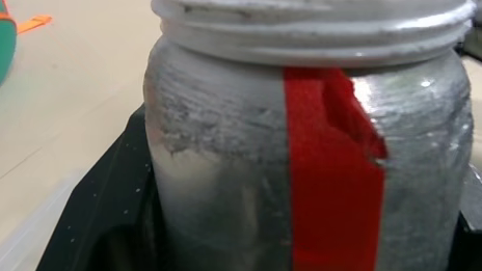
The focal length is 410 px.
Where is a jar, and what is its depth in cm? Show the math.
Pixel: (403, 74)
Edges: (148, 138), (471, 138)
Size in pixels = 471 - 148 = 323 px
Real size ~ 4.9 cm
Depth = focal length * real size / size in pixels = 410 * 4.9 / 323 = 6.2 cm
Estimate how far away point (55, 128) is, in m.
0.38
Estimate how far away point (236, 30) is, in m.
0.06
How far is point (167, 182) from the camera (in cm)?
6.1
